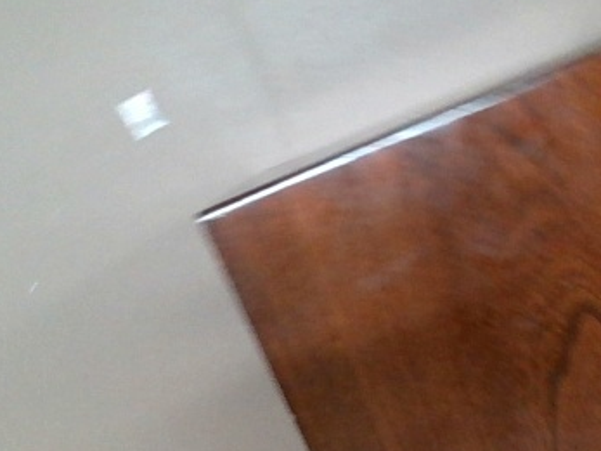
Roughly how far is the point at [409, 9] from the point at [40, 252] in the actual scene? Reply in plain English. The straight-line distance between the point at [409, 9] and the point at [40, 252] is 34.1 centimeters.
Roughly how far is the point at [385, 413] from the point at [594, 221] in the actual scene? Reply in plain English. The straight-line distance between the point at [385, 413] and the point at [594, 221] is 14.1 centimeters.
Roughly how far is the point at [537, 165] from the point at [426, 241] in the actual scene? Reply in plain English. The straight-line distance between the point at [537, 165] and the point at [426, 241] is 6.3 centimeters.
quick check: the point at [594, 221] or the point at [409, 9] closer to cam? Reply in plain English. When the point at [594, 221] and the point at [409, 9] are compared by distance to the camera, the closer is the point at [594, 221].
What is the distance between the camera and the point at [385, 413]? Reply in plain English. The distance between the lens and the point at [385, 413] is 33.5 centimeters.
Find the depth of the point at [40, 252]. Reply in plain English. The point at [40, 252] is at a depth of 54.9 centimeters.
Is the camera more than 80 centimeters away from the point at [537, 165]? No
